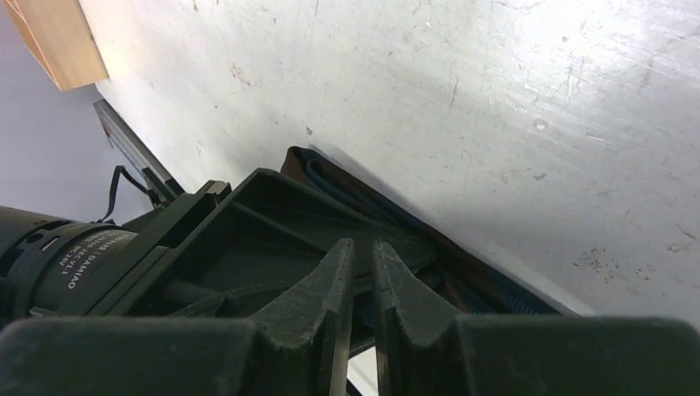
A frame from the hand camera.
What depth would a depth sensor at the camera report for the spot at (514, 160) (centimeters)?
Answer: 12
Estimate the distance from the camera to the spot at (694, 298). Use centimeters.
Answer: 10
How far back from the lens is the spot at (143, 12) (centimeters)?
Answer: 32
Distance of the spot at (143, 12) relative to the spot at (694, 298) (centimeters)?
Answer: 36
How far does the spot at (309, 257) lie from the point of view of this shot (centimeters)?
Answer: 16
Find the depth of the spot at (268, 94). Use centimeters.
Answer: 22
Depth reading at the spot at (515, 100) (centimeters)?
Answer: 11
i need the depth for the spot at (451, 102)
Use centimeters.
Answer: 13
